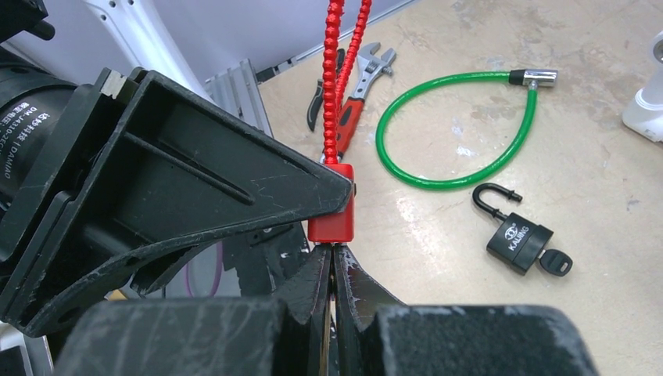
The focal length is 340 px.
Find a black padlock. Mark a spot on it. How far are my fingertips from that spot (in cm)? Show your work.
Where the fingertips would meet: pixel (333, 253), depth ≈ 14.8 cm
Black padlock: pixel (517, 244), depth ≈ 36.8 cm
Ahead = object depth − fingertip depth = 36.8 − 14.8 = 22.0 cm
Right of the fingertips ≈ 19.8 cm
Down from the fingertips ≈ 3.1 cm
Distance = √(ahead² + right² + down²) = √(22.0² + 19.8² + 3.1²) = 29.8 cm
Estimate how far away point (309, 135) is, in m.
0.554
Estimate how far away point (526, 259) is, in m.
0.359
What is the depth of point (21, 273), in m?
0.112
